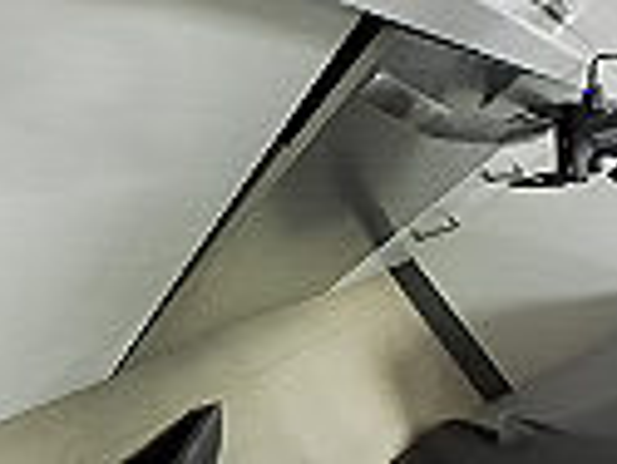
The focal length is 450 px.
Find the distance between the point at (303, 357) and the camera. 1.20 m.
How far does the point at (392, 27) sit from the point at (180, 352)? 0.86 m.
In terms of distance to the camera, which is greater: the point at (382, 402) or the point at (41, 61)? The point at (382, 402).
